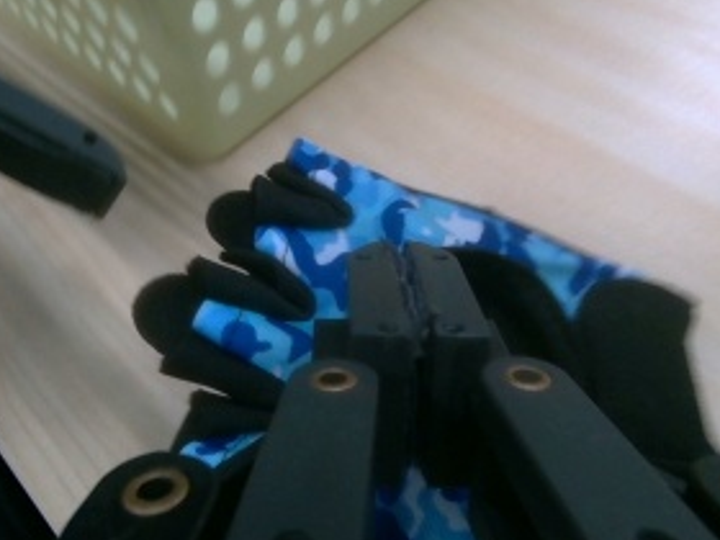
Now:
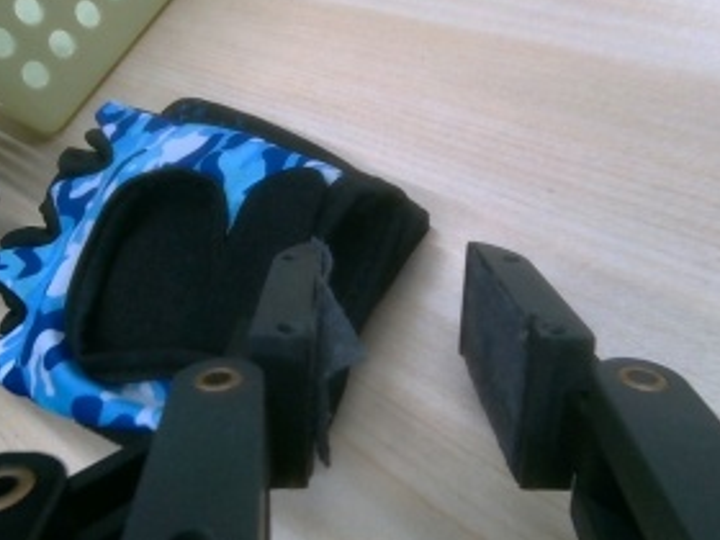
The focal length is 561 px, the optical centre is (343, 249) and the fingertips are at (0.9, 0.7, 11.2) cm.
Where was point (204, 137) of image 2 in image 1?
[474, 221]
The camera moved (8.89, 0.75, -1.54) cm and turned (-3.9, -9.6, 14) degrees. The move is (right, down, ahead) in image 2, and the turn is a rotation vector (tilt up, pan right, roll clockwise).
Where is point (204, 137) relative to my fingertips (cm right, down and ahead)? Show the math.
Same point in image 1: (474, 221)
Lens distortion: small
With the camera's turn undone = (474, 221) rotated by (3.9, 9.6, -14) degrees = (562, 135)
Disparity in x = 562 − 204 = 358 px
Pixels from centre = 562 − 343 = 219 px
Depth = (focal length × move right − pixels from centre × move ahead) ÷ disparity = (561 × 8.89 − 219 × (-1.54)) ÷ 358 = (4987.29 − (-337.26)) ÷ 358 = 5324.55 ÷ 358 = 14.9 cm
Right of the camera = (x − centre x) × depth ÷ focal length = (204 − 343) × 14.9 ÷ 561 = -3.7 cm
Down from the camera = (y − centre y) × depth ÷ focal length = (137 − 249) × 14.9 ÷ 561 = -3.0 cm
From the fingertips = (right, down, depth) − fingertips = (-3.7, -3.0, 14.9) − (0.9, 0.7, 11.2) = (-4.6, -3.7, 3.7) cm
Would closing now pinch that exact spot? no
